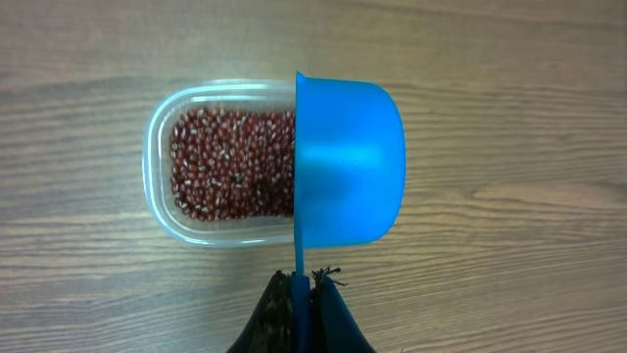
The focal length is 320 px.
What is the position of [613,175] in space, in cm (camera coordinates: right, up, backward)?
(40.1, 0.0, -41.7)

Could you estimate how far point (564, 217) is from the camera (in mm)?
397

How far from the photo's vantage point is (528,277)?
1.258 ft

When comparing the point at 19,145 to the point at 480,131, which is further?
the point at 480,131

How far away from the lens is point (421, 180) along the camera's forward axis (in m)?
0.346

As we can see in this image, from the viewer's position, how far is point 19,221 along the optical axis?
25.4 centimetres

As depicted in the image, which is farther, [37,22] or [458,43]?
[458,43]

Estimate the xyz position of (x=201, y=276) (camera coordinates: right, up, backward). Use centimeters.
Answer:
(-10.0, -9.2, -29.0)

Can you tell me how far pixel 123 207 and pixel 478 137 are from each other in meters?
0.373

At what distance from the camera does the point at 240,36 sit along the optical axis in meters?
0.298

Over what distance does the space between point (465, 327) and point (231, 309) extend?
26.5 cm

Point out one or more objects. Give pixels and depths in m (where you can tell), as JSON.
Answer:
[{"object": "scoop", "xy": [349, 161]}, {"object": "tub", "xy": [155, 176], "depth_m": 0.214}]

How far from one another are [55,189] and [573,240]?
568 millimetres

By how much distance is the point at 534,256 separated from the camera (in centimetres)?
38.5

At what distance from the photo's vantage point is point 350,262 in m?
0.326

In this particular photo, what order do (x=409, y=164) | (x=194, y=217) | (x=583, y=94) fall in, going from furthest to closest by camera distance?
1. (x=583, y=94)
2. (x=409, y=164)
3. (x=194, y=217)

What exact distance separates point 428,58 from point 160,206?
1.007 feet

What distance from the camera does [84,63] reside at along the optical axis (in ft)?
0.871
